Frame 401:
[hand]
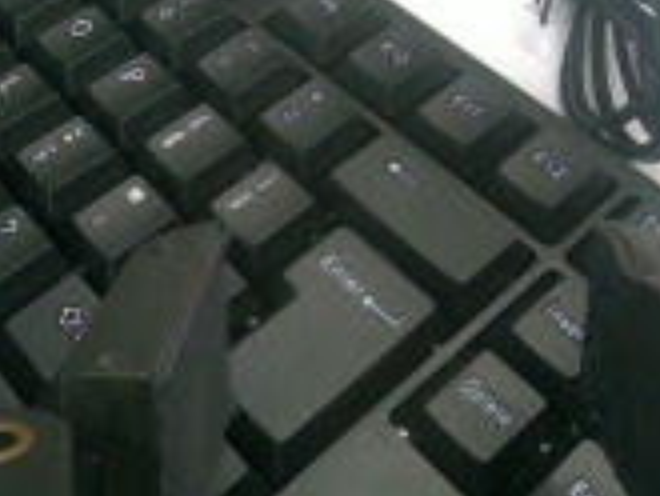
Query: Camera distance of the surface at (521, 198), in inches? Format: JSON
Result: {"estimate_in": 5.8}
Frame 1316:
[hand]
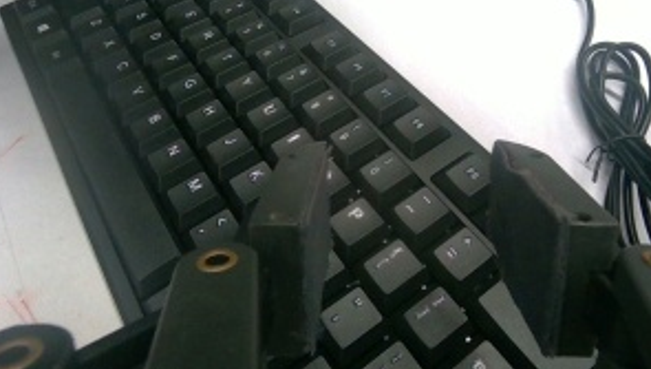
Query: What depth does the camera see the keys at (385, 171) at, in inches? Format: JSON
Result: {"estimate_in": 6.3}
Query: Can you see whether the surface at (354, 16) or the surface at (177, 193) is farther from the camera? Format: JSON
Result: {"estimate": "surface at (354, 16)"}
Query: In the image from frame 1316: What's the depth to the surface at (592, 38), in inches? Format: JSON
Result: {"estimate_in": 8.8}
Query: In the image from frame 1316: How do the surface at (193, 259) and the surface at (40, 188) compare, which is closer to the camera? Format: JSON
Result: {"estimate": "surface at (193, 259)"}
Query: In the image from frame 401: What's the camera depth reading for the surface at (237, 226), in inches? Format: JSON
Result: {"estimate_in": 5.7}
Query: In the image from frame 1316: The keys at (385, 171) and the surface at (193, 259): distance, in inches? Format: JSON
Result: {"estimate_in": 3.9}
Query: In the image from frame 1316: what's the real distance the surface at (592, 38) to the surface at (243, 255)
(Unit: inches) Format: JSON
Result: {"estimate_in": 8.9}
